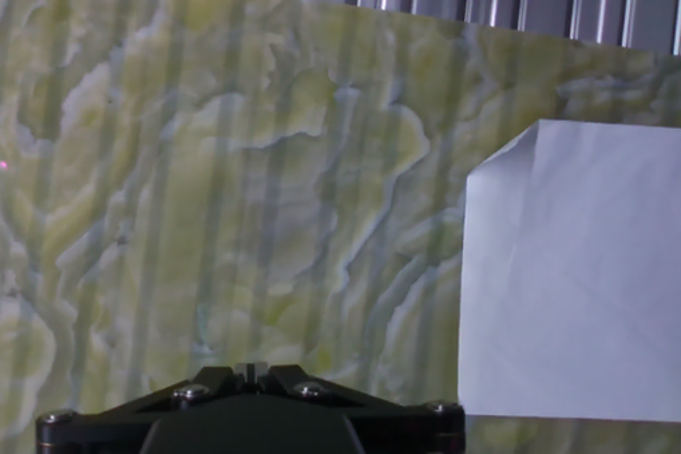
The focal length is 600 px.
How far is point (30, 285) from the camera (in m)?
0.42
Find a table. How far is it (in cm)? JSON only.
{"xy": [166, 201], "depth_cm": 42.4}
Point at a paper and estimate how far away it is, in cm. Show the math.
Pixel: (574, 280)
Edges: (571, 417), (581, 121)
Apparent size = √((581 - 571)² + (417 - 121)²) = 296 px
Real size ≈ 21.1 cm
Depth = focal length × real size / apparent size = 600 × 21.1 / 296 = 42.8 cm
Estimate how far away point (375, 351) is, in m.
0.43
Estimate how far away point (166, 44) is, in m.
0.42
